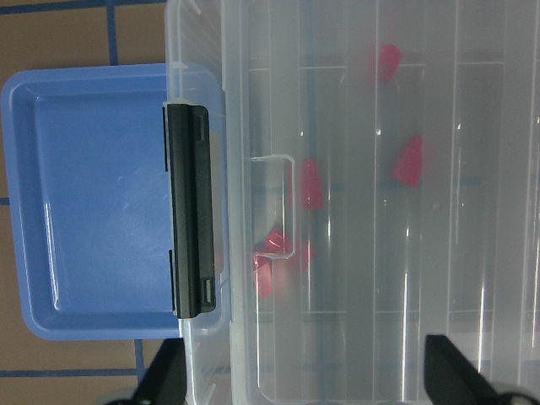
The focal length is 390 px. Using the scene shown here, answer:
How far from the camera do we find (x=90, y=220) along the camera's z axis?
497 mm

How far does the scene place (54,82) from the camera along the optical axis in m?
0.451

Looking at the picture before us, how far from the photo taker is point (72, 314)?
20.17 inches

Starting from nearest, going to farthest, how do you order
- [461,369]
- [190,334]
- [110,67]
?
[461,369] < [190,334] < [110,67]

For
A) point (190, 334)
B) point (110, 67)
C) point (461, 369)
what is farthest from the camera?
point (110, 67)

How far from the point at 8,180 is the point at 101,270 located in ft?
0.508

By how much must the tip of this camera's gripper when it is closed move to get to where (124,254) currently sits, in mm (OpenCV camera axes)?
(-203, 9, 340)

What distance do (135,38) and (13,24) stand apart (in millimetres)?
151

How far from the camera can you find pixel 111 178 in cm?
48.9

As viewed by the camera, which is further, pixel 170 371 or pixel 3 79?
pixel 3 79

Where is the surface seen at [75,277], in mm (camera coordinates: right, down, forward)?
(-257, 98, 506)

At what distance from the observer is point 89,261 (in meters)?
0.503

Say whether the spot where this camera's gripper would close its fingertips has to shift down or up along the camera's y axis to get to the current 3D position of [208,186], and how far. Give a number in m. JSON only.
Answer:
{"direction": "up", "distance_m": 0.071}

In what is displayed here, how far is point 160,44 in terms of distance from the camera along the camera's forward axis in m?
0.468

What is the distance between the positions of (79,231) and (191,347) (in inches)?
10.44

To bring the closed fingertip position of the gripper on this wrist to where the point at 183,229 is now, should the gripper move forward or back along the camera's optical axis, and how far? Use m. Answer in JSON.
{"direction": "forward", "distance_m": 0.153}

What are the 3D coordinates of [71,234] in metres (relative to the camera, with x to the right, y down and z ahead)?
(-0.259, 0.042, 0.499)

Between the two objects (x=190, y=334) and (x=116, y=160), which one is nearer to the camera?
(x=190, y=334)

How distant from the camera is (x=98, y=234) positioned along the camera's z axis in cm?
49.9

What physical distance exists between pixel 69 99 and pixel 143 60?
0.104 m

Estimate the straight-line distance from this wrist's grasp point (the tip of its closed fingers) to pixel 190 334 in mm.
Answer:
189

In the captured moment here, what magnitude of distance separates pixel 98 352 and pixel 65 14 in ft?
1.410

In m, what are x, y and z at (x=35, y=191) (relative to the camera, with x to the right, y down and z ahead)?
(-0.298, -0.012, 0.488)

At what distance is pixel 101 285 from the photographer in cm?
50.7

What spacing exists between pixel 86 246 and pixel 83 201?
0.059m

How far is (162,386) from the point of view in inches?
4.57
